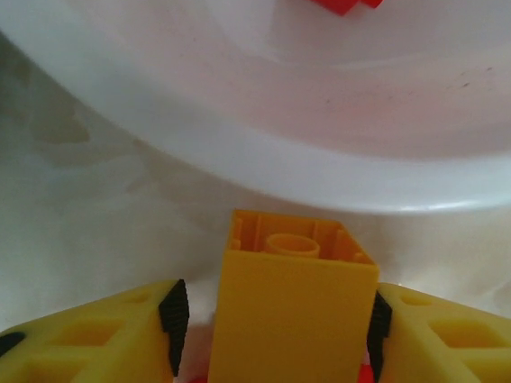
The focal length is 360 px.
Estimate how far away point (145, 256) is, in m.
0.10
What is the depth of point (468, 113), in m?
0.10
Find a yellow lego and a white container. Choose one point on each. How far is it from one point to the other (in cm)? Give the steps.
Yellow lego: pixel (298, 284), depth ≈ 7.0 cm
White container: pixel (422, 103), depth ≈ 9.8 cm
Difference across the image ≈ 5.5 cm
Depth difference = 9.8 − 7.0 = 2.8 cm
Total distance = √(difference across the image² + depth difference²) = √(5.5² + 2.8²) = 6.2 cm
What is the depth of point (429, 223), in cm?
10.4
